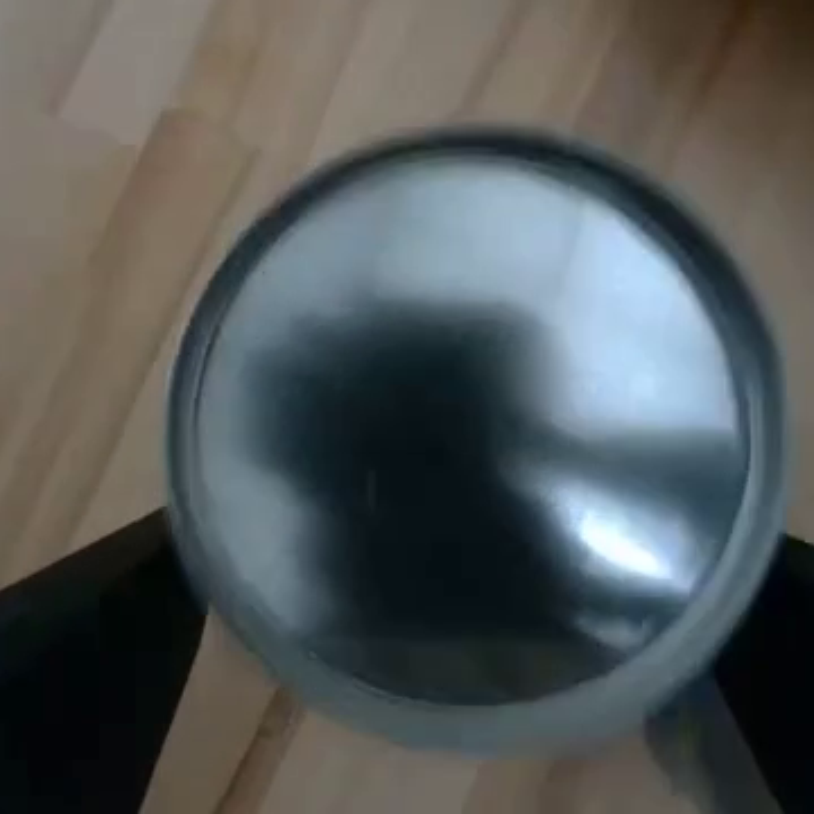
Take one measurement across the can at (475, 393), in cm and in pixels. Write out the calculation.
True span ~ 6.2 cm
Opposite edges: (475, 132), (475, 751)
Apparent span = 751 - 132 = 619 px
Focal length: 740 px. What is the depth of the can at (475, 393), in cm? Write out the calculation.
Distance from the camera = focal length * true span / apparent span = 740 * 6.2 / 619 = 7.4 cm
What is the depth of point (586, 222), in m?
0.073
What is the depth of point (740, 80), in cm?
16.9
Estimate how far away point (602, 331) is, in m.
0.073
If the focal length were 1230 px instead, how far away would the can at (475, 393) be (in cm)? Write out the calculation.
Distance from the camera = focal length * true span / apparent span = 1230 * 6.2 / 619 = 12.3 cm
